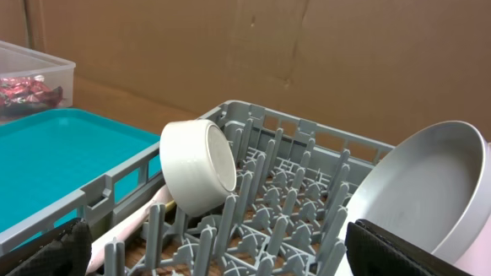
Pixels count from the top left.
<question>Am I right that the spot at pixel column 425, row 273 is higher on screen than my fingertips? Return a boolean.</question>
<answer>False</answer>
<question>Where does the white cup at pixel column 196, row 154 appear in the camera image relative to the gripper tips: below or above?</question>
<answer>Above</answer>
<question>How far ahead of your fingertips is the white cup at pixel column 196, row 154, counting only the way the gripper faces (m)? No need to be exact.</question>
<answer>0.18 m</answer>
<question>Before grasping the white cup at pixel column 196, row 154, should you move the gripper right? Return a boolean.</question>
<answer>False</answer>
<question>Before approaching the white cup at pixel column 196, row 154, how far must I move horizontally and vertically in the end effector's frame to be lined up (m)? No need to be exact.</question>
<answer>Left 0.02 m / down 0.07 m</answer>
